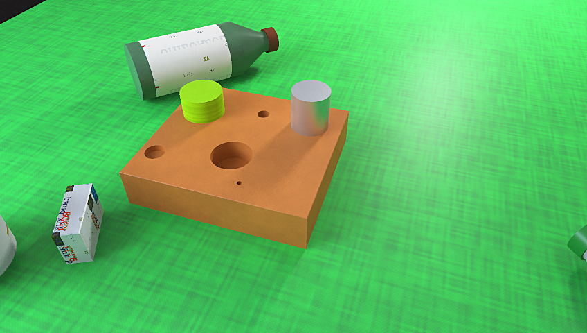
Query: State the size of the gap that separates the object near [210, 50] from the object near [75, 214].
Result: ~15.4 cm
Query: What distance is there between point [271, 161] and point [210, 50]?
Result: ~19.2 cm
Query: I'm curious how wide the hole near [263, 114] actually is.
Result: ~1.2 cm
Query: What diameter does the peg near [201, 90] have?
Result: ~4.1 cm
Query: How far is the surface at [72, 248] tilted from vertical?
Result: ~0 deg
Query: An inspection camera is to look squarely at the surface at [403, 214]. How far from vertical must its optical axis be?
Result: ~0 deg
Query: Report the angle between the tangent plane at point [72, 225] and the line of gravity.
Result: ~90 deg
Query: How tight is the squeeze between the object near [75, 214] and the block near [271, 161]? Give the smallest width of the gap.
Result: ~2.2 cm
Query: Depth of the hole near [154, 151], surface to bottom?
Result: ~0.6 cm
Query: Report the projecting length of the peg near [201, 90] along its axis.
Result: ~2.4 cm
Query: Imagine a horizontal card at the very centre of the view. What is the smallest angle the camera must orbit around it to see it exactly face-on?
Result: ~48 deg
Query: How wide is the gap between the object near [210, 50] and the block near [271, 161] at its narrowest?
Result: ~3.2 cm
